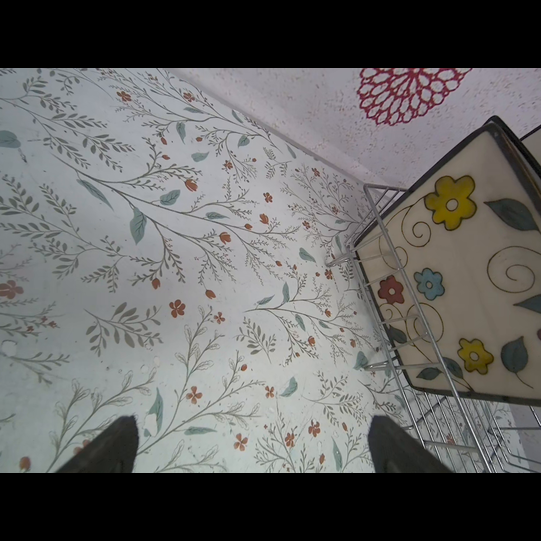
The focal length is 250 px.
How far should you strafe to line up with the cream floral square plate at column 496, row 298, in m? 0.220 metres right
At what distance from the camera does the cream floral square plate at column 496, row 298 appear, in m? around 0.223 metres
